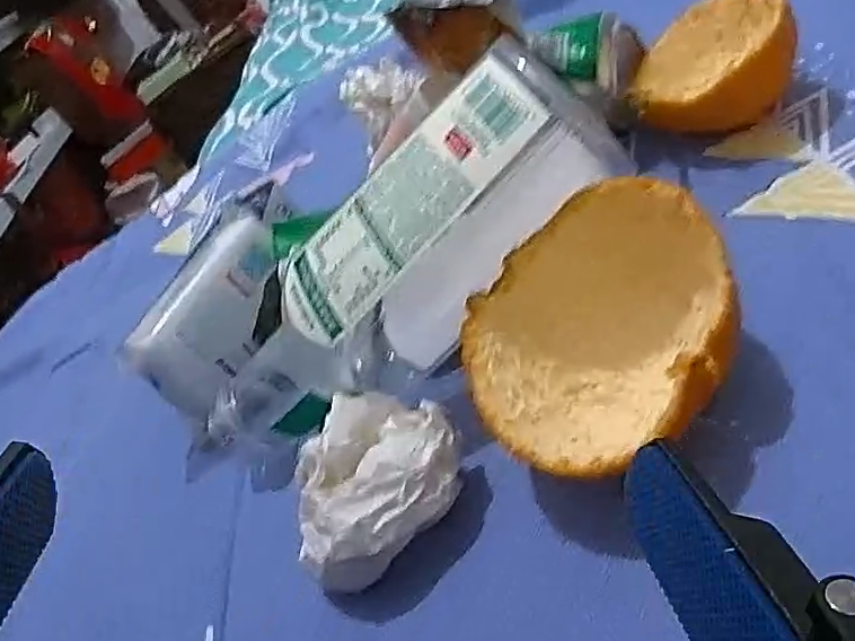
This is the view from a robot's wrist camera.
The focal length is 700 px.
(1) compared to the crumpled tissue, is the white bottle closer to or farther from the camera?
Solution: farther
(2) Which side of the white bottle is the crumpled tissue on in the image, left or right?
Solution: right
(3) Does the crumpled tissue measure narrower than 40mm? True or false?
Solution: false
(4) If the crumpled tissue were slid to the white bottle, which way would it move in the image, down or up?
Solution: up
